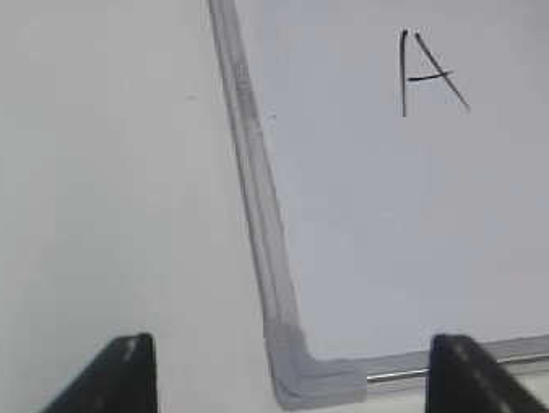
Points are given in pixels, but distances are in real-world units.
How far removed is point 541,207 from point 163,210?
0.230 meters

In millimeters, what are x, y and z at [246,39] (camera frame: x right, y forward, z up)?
(-21, 583, 122)

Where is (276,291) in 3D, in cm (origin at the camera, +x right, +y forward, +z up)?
(0.1, 45.2, -4.8)

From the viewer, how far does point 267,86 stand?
55.2 cm

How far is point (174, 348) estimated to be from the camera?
43.3 cm

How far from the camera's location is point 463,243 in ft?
1.548

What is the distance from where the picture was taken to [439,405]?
111 mm

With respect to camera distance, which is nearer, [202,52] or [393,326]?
[393,326]

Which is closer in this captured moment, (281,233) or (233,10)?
(281,233)

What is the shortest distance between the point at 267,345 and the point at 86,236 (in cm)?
13.1

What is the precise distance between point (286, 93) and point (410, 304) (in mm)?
180

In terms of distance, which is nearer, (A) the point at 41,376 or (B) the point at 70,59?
(A) the point at 41,376

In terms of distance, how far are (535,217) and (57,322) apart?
0.285 meters

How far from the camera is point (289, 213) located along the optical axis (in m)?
0.486

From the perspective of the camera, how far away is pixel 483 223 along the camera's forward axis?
48.1 centimetres

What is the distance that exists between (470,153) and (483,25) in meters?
0.128

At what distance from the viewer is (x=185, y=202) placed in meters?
0.494

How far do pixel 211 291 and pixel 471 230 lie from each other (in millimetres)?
158

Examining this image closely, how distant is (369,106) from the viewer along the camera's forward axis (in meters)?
0.540

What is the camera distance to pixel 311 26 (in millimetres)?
591

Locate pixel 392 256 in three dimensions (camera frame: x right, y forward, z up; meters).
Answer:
(0.068, 0.467, -0.029)
